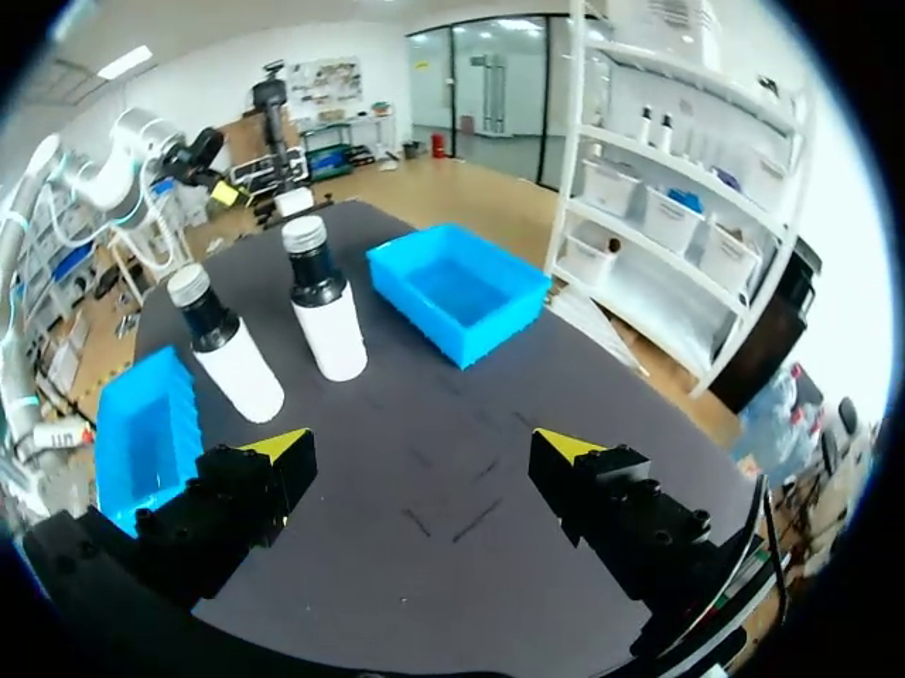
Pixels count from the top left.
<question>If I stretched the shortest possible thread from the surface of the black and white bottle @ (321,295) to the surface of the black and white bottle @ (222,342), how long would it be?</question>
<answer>5.0 centimeters</answer>
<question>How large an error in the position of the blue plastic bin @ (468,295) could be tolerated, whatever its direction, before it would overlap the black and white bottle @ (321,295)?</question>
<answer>7.7 centimeters</answer>
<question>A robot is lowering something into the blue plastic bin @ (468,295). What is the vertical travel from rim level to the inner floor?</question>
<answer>6.7 centimeters</answer>
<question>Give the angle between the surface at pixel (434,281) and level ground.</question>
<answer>2 deg</answer>
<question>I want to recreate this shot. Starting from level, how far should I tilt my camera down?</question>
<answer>47 deg</answer>
